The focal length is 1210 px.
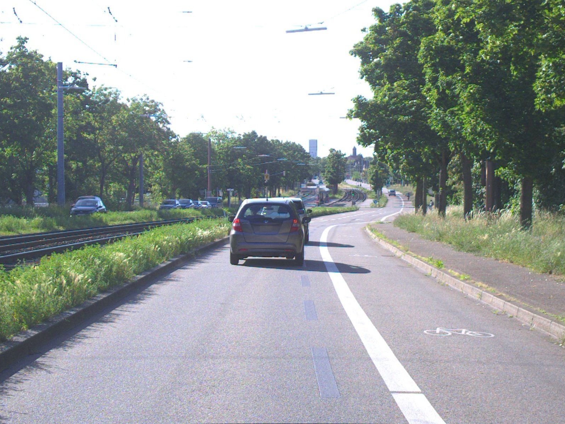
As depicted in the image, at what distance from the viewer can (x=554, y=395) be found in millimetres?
9565

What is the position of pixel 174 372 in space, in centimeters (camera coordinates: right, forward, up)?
(-92, 1034, -136)

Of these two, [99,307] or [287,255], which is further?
[287,255]

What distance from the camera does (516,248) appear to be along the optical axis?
28.3m

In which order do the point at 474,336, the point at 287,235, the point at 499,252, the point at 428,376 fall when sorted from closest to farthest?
the point at 428,376, the point at 474,336, the point at 287,235, the point at 499,252

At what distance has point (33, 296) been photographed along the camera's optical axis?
1274 cm

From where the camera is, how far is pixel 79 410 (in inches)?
334

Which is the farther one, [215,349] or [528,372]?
[215,349]

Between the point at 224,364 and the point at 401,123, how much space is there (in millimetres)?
31655

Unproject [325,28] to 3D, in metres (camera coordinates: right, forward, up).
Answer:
(1.66, 46.86, 7.07)

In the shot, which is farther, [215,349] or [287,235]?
[287,235]

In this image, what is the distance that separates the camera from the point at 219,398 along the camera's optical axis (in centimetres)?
904

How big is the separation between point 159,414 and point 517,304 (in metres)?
9.61

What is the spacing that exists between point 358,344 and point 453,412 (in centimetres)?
393

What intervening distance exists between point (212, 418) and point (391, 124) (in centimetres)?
3444

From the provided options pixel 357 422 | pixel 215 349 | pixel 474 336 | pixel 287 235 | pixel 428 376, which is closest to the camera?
pixel 357 422

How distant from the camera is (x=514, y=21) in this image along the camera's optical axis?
780 inches

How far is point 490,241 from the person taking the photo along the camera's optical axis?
105 ft

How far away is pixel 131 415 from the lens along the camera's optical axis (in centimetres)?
836

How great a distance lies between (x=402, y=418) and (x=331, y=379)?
177cm

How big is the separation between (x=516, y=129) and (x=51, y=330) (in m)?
19.3

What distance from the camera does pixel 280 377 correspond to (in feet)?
33.6

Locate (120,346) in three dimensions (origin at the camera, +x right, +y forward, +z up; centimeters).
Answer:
(-162, 1211, -133)
